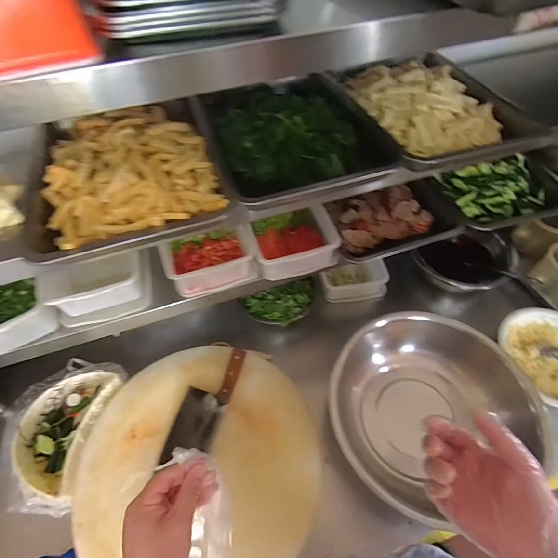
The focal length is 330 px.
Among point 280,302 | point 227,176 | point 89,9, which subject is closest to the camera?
point 89,9

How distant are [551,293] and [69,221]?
1145 millimetres

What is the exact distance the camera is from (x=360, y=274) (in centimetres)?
96.1

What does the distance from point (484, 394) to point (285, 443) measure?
0.435m

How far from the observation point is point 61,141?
602 mm

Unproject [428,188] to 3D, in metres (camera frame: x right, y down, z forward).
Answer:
(0.362, -0.220, 0.804)

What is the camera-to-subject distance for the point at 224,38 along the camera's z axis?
1.329 ft

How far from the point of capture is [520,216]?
0.793 meters

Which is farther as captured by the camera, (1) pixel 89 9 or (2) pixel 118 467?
(2) pixel 118 467

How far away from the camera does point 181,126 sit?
58.4 centimetres

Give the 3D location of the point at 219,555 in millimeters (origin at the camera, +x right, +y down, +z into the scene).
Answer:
(-87, 401, 481)

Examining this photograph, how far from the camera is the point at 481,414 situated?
368mm

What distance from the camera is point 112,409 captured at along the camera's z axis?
71.3 centimetres

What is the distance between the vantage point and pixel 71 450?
66.0 cm

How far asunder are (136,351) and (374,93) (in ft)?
2.749

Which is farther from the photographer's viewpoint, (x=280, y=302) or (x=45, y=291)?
(x=280, y=302)

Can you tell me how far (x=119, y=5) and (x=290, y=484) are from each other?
2.511ft

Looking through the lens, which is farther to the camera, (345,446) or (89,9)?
(345,446)

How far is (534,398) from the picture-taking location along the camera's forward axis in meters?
0.649

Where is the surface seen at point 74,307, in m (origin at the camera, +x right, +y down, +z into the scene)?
(-0.397, 0.055, 0.646)

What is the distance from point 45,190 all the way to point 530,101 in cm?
146.7

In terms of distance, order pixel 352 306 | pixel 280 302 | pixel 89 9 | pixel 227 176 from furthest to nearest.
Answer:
pixel 352 306 > pixel 280 302 > pixel 227 176 > pixel 89 9

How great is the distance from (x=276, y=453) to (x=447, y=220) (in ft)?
2.082
